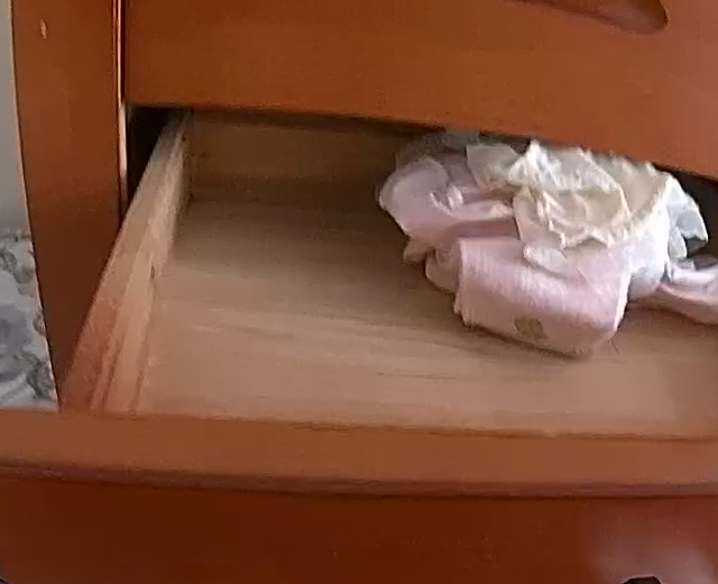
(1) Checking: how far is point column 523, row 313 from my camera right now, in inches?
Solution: 12.5 inches
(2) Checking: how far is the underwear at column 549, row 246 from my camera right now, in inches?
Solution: 12.0 inches
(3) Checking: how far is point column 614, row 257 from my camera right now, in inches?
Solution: 12.2 inches
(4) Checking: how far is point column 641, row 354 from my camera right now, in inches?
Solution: 14.5 inches
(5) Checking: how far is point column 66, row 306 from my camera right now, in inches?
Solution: 13.1 inches
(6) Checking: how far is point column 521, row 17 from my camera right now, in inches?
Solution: 11.0 inches
